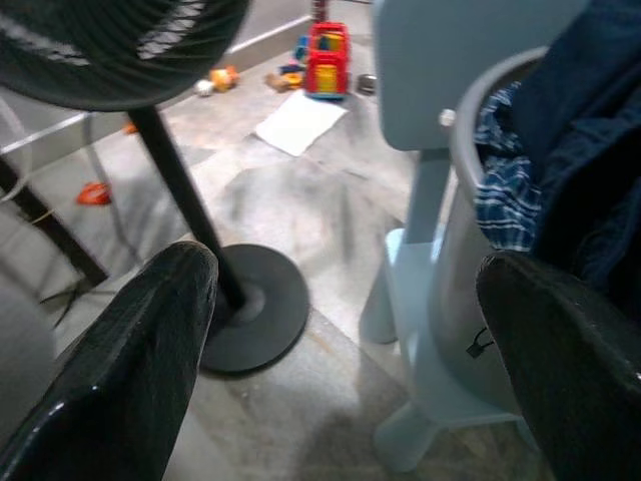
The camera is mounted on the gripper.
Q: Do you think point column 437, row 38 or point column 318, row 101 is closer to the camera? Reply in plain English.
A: Of point column 437, row 38 and point column 318, row 101, the camera is closer to point column 437, row 38.
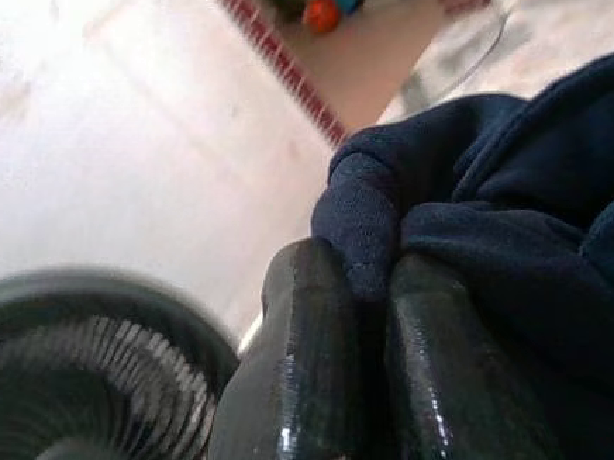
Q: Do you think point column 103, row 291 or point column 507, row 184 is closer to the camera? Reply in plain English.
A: Of point column 103, row 291 and point column 507, row 184, the camera is closer to point column 507, row 184.
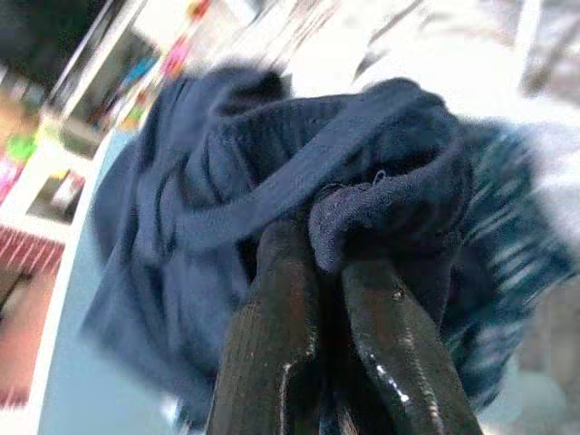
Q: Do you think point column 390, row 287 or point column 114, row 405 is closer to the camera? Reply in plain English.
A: Of point column 390, row 287 and point column 114, row 405, the camera is closer to point column 390, row 287.
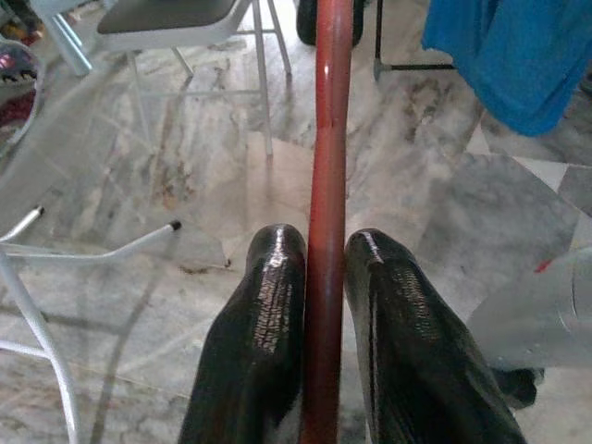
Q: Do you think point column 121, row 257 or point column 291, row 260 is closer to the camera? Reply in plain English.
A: Of point column 121, row 257 and point column 291, row 260, the camera is closer to point column 291, row 260.
